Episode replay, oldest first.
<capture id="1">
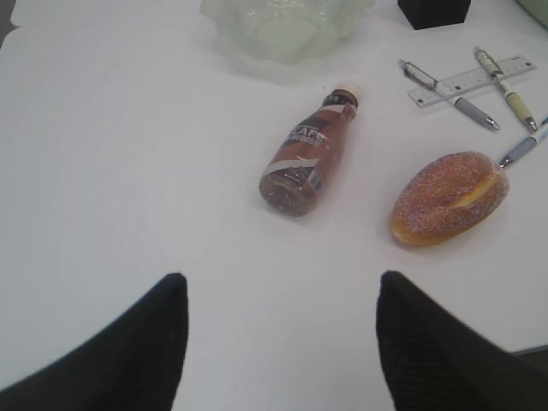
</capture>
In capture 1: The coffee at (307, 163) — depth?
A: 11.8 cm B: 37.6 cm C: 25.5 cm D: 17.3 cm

B

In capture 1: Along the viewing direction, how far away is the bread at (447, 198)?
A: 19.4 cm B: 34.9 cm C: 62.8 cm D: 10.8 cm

B

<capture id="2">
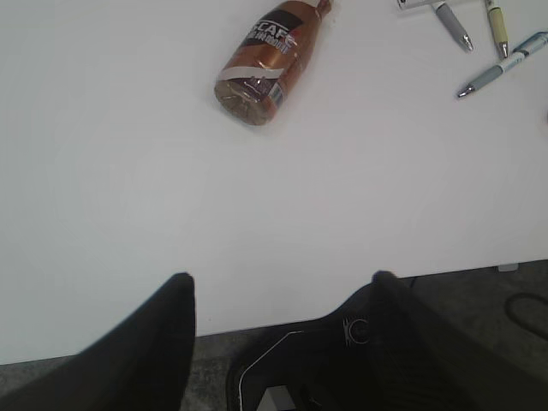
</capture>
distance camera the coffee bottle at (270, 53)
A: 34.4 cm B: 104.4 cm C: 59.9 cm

A

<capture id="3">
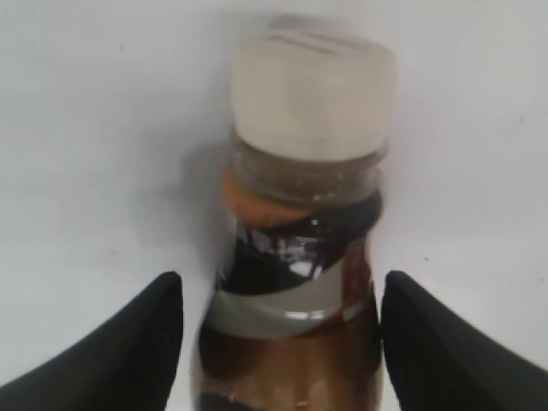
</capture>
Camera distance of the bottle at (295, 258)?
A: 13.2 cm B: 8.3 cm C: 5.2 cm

B

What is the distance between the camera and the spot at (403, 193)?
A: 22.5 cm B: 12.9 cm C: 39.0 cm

B

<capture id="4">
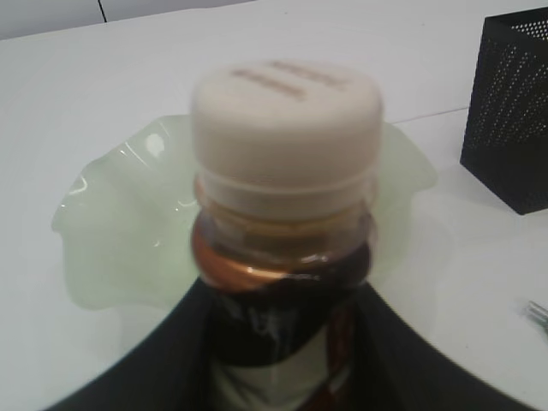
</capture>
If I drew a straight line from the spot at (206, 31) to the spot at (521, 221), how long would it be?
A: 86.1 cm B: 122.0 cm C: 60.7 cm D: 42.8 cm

C

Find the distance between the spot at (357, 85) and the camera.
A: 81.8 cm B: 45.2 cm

B

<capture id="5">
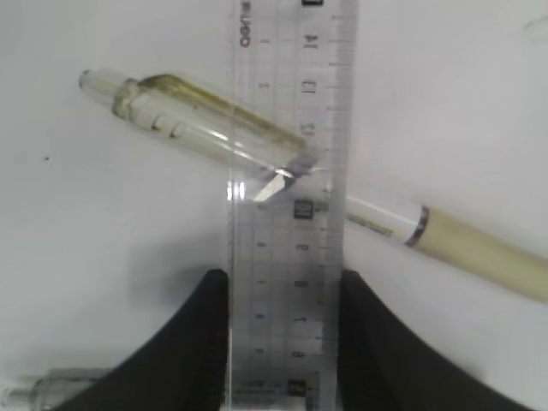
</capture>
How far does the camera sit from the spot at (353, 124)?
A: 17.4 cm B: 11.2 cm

B

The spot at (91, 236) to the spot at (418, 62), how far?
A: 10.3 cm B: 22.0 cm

A

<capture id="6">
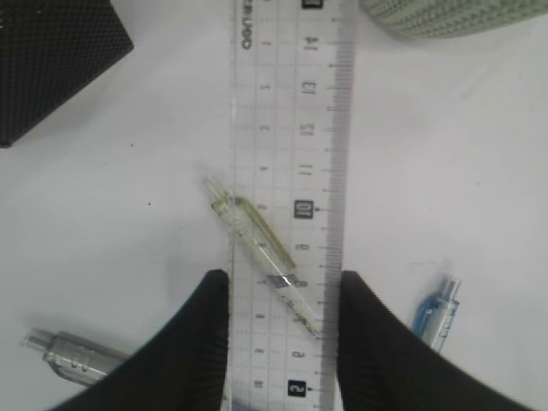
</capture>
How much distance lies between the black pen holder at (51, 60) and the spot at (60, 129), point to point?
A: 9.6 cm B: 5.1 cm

B

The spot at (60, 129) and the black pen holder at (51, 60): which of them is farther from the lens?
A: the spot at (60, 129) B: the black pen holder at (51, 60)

A

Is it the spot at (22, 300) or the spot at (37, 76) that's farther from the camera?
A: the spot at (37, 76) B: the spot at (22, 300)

B

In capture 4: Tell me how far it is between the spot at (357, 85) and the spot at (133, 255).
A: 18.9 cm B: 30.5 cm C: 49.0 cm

B

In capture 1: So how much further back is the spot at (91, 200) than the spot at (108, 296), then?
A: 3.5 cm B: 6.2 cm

B

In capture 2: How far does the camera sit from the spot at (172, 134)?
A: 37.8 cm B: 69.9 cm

A

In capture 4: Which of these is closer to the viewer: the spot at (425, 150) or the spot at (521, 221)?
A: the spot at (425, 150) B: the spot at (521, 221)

B

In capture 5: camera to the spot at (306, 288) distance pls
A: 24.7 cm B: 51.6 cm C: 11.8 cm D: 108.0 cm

C

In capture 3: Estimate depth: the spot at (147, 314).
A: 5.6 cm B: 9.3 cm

B

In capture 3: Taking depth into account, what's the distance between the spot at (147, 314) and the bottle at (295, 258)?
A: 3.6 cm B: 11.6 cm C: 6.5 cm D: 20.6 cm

A

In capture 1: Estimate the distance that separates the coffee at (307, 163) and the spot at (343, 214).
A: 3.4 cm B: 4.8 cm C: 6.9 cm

C

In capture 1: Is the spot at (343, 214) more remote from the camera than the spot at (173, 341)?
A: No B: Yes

B

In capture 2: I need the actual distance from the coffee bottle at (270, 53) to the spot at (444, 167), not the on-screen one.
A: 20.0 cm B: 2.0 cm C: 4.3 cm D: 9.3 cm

A

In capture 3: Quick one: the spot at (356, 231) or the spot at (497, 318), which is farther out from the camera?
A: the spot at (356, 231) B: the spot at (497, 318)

B

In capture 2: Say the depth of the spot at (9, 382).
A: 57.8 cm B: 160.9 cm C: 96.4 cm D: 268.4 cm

C

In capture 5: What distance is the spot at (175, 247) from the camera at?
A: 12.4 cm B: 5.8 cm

A

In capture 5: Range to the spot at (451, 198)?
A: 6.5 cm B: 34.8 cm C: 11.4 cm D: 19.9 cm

C

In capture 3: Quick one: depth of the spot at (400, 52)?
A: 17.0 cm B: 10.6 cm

B

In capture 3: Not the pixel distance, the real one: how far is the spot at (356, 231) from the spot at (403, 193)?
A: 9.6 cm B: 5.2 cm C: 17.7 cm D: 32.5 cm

B

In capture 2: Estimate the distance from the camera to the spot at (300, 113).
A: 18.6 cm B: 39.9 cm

B

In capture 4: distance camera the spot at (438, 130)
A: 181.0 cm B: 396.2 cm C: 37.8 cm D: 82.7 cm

C

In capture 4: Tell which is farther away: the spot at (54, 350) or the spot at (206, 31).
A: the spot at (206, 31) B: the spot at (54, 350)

A

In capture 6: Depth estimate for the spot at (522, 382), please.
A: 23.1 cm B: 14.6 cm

A

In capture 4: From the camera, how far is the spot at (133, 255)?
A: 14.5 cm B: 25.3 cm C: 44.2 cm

B

